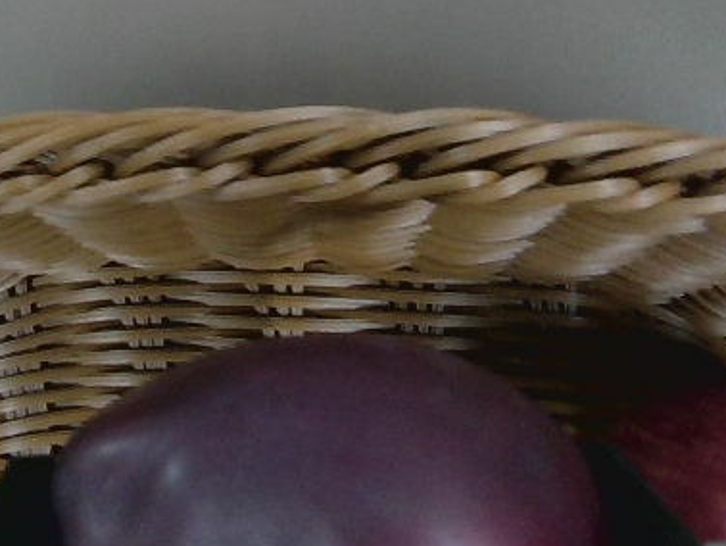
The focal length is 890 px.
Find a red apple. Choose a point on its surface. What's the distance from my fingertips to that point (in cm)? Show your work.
Where the fingertips would meet: at (304, 477), depth ~ 16.0 cm
Red apple: at (315, 471), depth ~ 12.8 cm
Ahead = object depth - fingertip depth = 12.8 - 16.0 = -3.2 cm
Right of the fingertips ~ 0.0 cm
Down from the fingertips ~ -1.3 cm
Distance = sqrt(ahead**2 + right**2 + down**2) = sqrt((-3.2)**2 + 0.0**2 + (-1.3)**2) = 3.5 cm
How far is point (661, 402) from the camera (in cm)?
18.0
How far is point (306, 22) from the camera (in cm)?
22.4
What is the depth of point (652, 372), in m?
0.209
